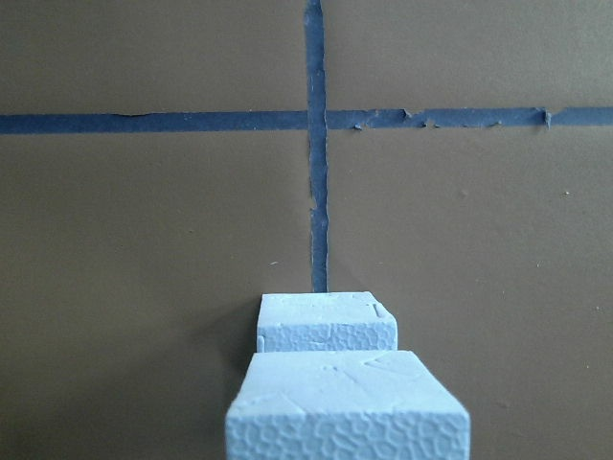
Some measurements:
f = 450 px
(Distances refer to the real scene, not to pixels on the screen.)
Estimate the distance that separates point (28,365) and point (280,158). Answer: Around 177 mm, point to point.
Point (386,331) to point (99,103), how far? Answer: About 182 mm apart.
Where along the depth axis is point (386,331), counting from the camera? Answer: The camera is 187 mm from point (386,331).
